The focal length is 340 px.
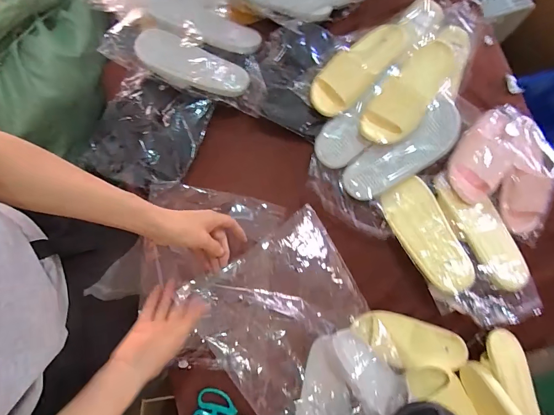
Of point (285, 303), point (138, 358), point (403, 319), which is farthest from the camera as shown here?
point (403, 319)

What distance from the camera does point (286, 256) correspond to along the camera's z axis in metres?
0.557

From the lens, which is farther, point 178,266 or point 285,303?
point 178,266

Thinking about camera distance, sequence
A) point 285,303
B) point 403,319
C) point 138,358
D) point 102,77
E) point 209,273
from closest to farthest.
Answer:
point 138,358, point 209,273, point 285,303, point 403,319, point 102,77

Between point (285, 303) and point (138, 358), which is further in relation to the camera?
point (285, 303)

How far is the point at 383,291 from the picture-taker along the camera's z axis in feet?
2.428

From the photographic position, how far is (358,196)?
2.479ft

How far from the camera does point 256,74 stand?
2.528 feet

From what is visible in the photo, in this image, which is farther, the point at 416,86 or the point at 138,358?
the point at 416,86

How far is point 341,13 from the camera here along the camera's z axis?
856mm

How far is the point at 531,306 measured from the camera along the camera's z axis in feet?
2.155

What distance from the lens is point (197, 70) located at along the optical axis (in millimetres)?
738

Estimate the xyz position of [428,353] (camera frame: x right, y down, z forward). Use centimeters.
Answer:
(31.8, 30.6, 71.2)

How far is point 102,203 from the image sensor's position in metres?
0.396

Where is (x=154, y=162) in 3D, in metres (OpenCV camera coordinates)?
(-0.269, -0.099, 0.744)

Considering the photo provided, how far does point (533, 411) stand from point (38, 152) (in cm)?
88.2

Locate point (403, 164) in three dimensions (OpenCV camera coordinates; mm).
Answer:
(280, -96, 751)

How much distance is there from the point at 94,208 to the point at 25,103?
24.88 inches

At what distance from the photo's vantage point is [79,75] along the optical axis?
0.843m

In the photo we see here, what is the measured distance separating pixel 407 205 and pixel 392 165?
0.308ft

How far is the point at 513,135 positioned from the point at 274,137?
0.557 metres

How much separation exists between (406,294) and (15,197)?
2.322ft

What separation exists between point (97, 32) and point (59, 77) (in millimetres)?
147
